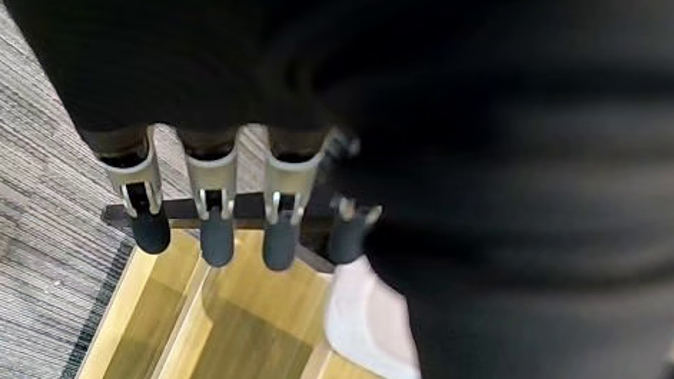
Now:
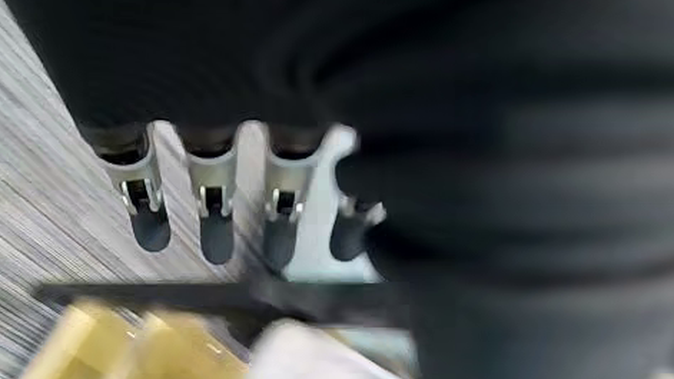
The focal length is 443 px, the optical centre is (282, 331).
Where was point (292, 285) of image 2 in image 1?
hidden
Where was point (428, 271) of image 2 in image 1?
on the gripper
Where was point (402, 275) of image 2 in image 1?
on the gripper
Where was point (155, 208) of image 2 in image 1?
on the gripper
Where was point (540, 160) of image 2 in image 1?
on the gripper
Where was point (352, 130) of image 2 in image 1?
on the gripper
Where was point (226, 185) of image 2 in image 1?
on the gripper
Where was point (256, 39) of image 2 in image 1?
on the gripper
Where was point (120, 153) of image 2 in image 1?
on the gripper
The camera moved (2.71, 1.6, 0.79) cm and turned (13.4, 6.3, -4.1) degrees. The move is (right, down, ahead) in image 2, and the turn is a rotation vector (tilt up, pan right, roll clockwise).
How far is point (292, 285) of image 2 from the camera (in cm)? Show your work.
Match in image 1: hidden, so can't triangulate
Depth ≈ 24.3 cm
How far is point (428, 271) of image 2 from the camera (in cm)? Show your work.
Match in image 1: it moves with the camera, so can't triangulate
Depth ≈ 6.2 cm
